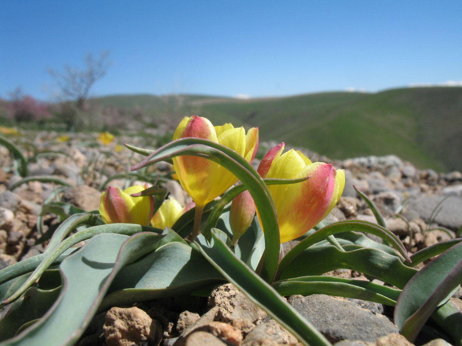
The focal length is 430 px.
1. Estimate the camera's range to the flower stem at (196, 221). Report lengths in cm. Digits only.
20.4
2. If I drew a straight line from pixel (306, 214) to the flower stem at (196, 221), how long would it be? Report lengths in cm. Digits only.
5.4
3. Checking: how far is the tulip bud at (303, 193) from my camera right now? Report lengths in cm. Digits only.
17.5
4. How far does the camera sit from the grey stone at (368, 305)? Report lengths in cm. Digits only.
19.4
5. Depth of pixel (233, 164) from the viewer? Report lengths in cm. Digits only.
15.5
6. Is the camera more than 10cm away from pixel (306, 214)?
Yes.
